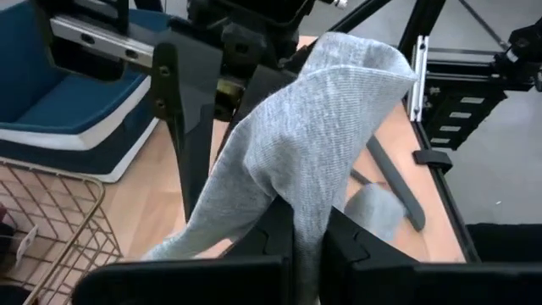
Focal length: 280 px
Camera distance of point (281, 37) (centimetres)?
It's 15 centimetres away.

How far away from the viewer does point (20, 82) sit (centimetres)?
46 centimetres from the camera.

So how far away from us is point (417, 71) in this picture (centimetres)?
Estimated at 50 centimetres.

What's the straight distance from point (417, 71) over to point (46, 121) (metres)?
Straight line: 0.66 metres.

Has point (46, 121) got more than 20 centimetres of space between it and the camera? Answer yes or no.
yes

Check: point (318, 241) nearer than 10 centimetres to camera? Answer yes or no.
yes

